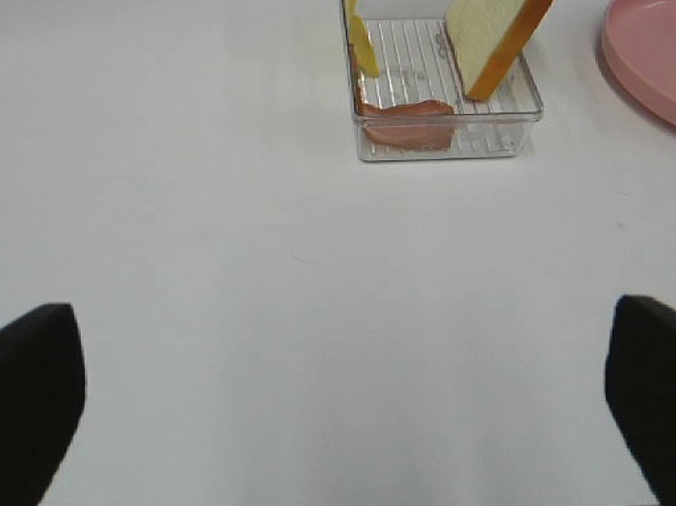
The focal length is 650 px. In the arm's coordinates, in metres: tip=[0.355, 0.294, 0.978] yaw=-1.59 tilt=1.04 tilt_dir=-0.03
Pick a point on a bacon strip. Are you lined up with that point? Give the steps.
Bacon strip: pixel (408, 130)
Spot straight below the gripper: below the picture
Error right in the picture: about 0.056 m
Error up in the picture: about 0.265 m
Picture right, in the arm's axes = (cos(yaw), sin(yaw)) = (cos(-1.59), sin(-1.59)) = (-0.019, -1.000)
Picture up, in the arm's axes = (-sin(yaw), cos(yaw)) = (1.000, -0.019)
Move = error right * picture right + error up * picture up = 0.056 * (-0.019, -1.000) + 0.265 * (1.000, -0.019) = (0.264, -0.061) m
Goal = tip + move = (0.355, 0.294) + (0.264, -0.061) = (0.619, 0.233) m
Length of the move = sqrt(0.264^2 + (-0.061)^2) = 0.271 m
Lined up (within 0.02 m)? 0.271 >= 0.02, so no
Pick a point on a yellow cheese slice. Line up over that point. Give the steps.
Yellow cheese slice: pixel (358, 25)
Spot straight below the gripper: below the picture
Error right in the picture: about 0.021 m
Error up in the picture: about 0.369 m
Picture right, in the arm's axes = (cos(yaw), sin(yaw)) = (cos(-1.59), sin(-1.59)) = (-0.019, -1.000)
Picture up, in the arm's axes = (-sin(yaw), cos(yaw)) = (1.000, -0.019)
Move = error right * picture right + error up * picture up = 0.021 * (-0.019, -1.000) + 0.369 * (1.000, -0.019) = (0.369, -0.028) m
Goal = tip + move = (0.355, 0.294) + (0.369, -0.028) = (0.724, 0.266) m
Length of the move = sqrt(0.369^2 + (-0.028)^2) = 0.370 m
Lined up before the move (within 0.02 m)? 0.370 >= 0.02, so no
